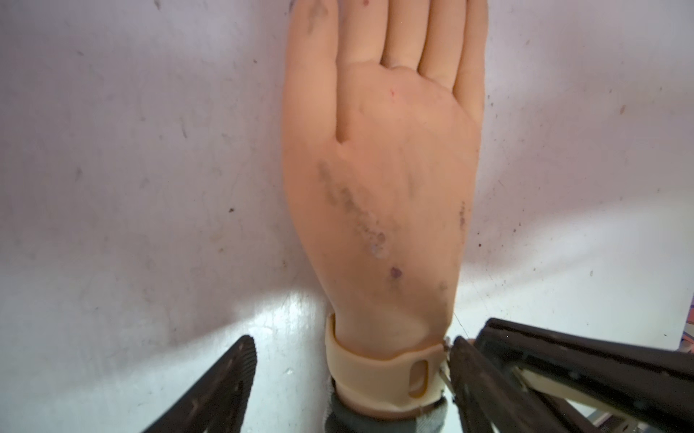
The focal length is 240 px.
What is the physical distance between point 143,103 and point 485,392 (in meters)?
0.136

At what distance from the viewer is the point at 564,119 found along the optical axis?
0.164m

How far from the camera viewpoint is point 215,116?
0.088m

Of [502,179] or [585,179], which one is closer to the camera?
[502,179]

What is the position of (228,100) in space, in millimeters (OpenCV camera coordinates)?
(-43, -39, 89)

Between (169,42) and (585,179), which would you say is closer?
(169,42)

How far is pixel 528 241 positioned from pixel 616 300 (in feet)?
0.598

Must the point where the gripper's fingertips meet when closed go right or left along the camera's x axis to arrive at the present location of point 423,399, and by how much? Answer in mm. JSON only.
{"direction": "right", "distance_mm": 32}

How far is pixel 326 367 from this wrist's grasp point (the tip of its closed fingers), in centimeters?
4.4

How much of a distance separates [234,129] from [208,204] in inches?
1.12

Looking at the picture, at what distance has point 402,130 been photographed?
8.6 centimetres

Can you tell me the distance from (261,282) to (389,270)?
5.7 centimetres

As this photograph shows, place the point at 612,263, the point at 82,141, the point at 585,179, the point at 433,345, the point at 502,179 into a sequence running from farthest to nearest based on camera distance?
the point at 612,263
the point at 585,179
the point at 502,179
the point at 433,345
the point at 82,141

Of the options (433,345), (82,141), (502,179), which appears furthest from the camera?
(502,179)

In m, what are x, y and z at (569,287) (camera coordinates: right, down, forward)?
(0.190, 0.059, 0.207)

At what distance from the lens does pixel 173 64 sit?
0.081 metres

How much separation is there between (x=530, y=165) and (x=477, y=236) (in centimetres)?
5.8

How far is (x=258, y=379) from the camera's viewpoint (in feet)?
0.378

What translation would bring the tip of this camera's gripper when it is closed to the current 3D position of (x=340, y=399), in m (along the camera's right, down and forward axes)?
(-0.003, 0.025, 0.010)

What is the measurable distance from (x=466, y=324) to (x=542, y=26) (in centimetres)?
17.9

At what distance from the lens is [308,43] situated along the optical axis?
0.078 metres

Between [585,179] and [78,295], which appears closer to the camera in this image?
[78,295]

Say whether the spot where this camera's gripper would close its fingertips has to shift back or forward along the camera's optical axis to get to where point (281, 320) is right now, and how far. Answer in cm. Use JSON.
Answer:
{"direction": "forward", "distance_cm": 1.9}

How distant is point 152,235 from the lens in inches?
3.49

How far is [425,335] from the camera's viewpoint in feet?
0.332

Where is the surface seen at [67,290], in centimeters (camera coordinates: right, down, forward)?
(-9.5, 2.5, 8.2)

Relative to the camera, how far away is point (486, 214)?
0.152m
